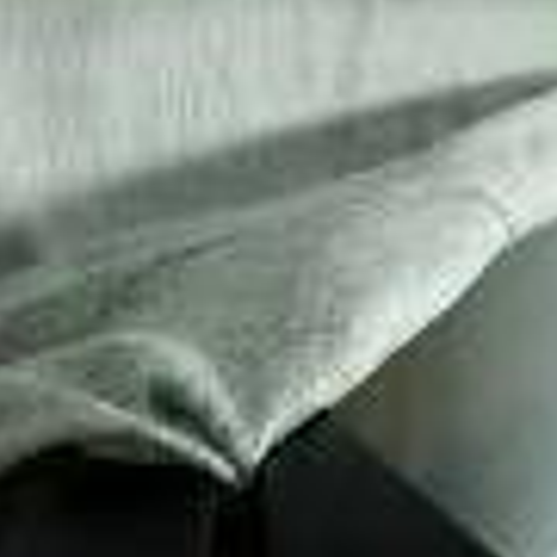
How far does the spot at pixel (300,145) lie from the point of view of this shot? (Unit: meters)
It's 0.400m away.
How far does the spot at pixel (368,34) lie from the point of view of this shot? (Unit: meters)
It's 0.421m away.
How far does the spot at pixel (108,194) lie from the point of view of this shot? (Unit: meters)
It's 0.333m away.
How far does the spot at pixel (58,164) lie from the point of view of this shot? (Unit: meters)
It's 0.317m away.
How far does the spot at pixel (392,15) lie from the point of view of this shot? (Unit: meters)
It's 0.431m away.
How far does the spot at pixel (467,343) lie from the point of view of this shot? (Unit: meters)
It's 0.552m away.
